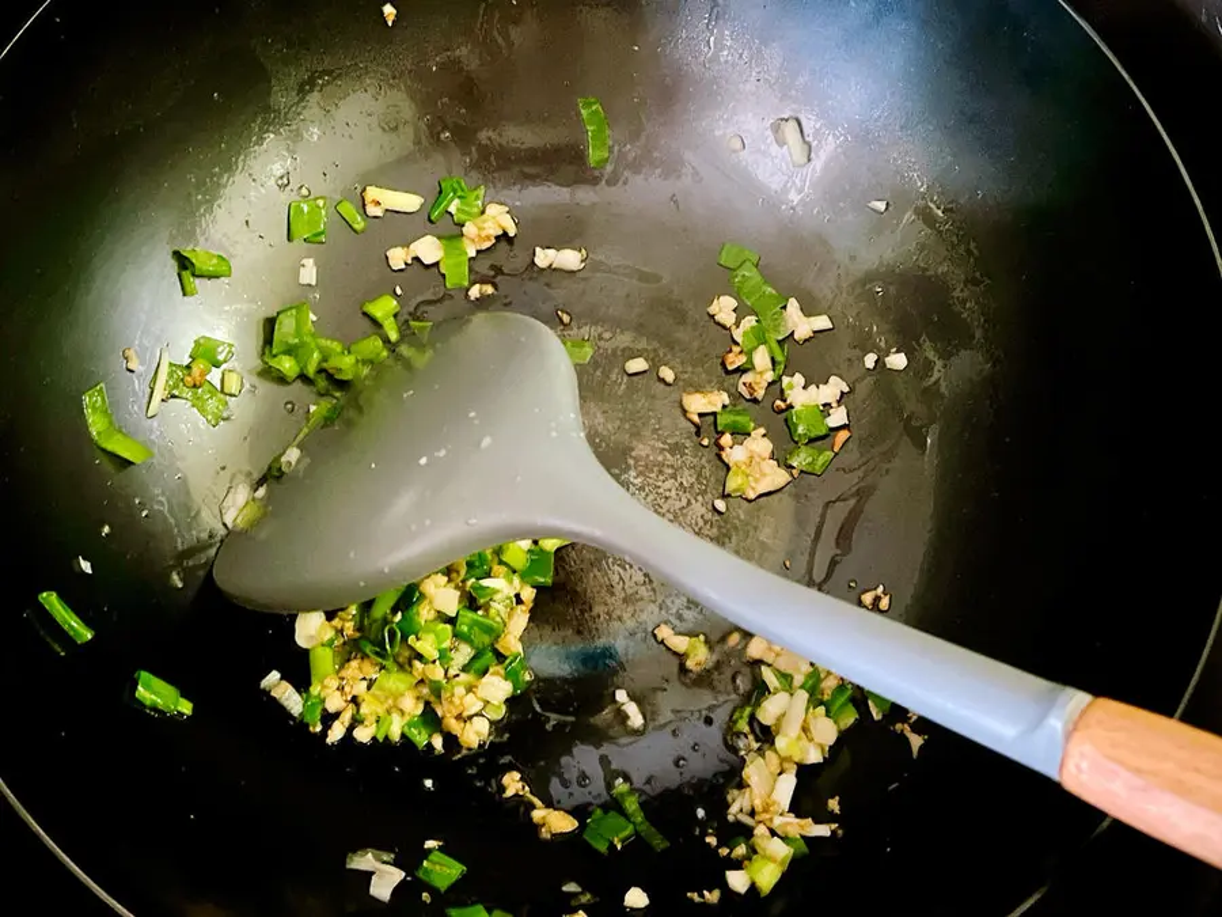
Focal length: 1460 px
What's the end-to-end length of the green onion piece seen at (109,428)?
That's around 2.2 cm.
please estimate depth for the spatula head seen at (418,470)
Approximately 35.0 cm.
